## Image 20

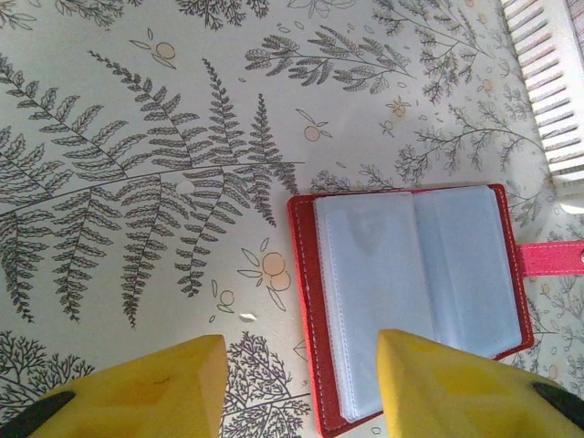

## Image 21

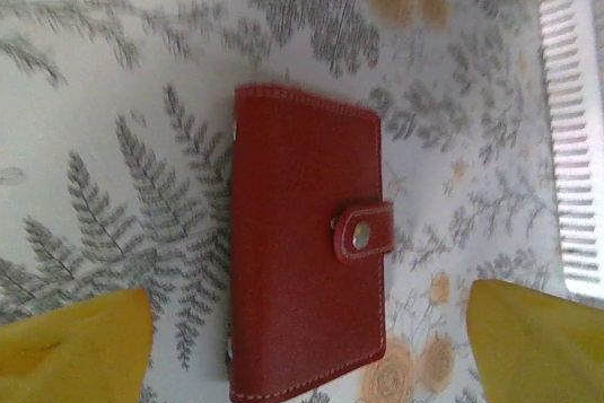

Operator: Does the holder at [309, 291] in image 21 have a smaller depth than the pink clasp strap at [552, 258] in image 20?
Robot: Yep.
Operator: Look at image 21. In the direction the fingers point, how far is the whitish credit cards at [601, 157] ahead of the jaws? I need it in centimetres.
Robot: 21.6 cm.
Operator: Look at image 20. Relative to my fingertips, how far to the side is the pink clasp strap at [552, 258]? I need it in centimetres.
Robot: Right: 15.9 cm.
